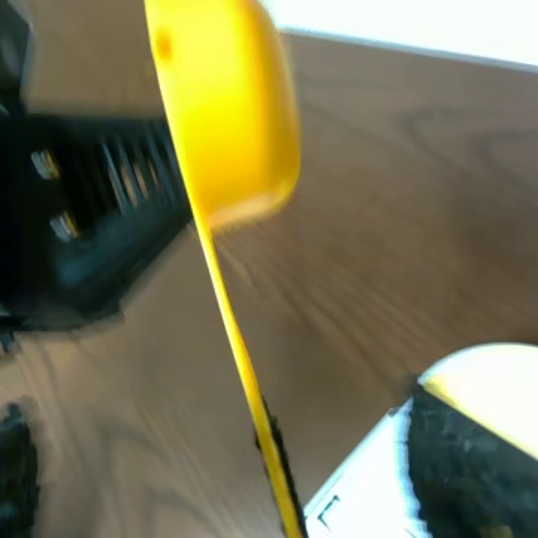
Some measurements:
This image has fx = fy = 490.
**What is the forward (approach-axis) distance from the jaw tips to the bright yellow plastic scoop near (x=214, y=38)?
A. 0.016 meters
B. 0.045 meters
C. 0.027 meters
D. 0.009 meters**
B. 0.045 meters

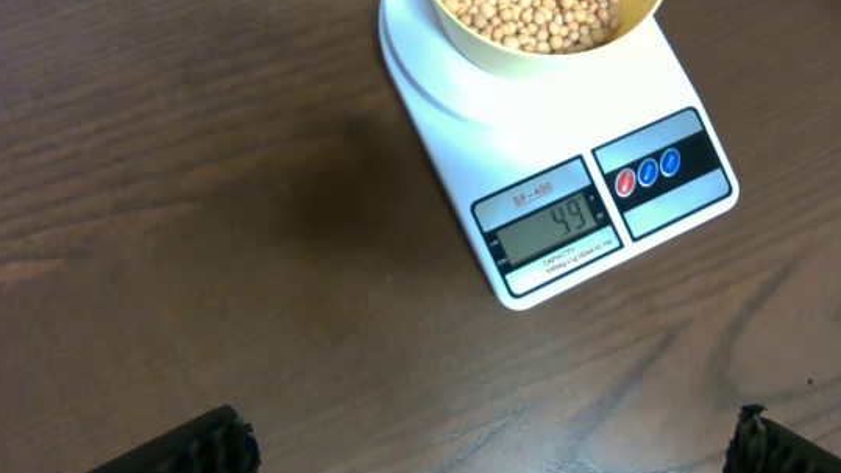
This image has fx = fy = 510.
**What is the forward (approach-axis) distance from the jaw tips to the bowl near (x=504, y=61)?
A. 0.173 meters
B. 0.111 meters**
A. 0.173 meters

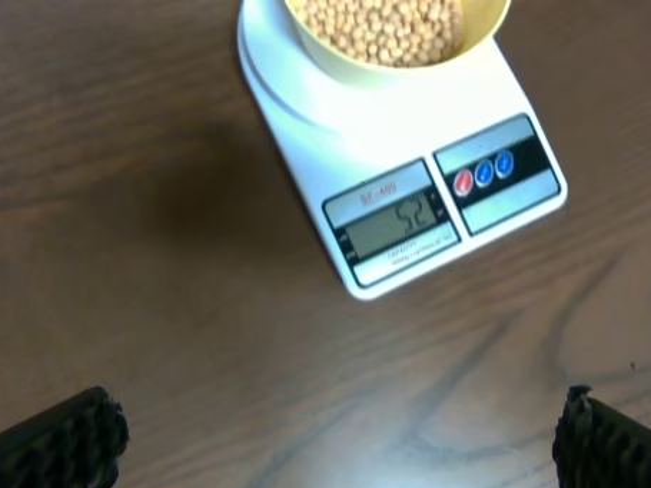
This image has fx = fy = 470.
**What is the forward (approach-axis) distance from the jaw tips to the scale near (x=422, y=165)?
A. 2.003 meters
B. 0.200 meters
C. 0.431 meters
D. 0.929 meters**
B. 0.200 meters

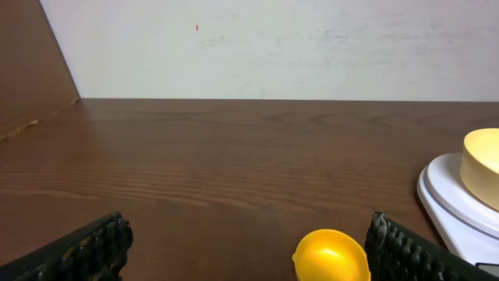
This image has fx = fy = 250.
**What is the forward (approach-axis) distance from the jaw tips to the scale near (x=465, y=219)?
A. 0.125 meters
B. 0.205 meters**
A. 0.125 meters

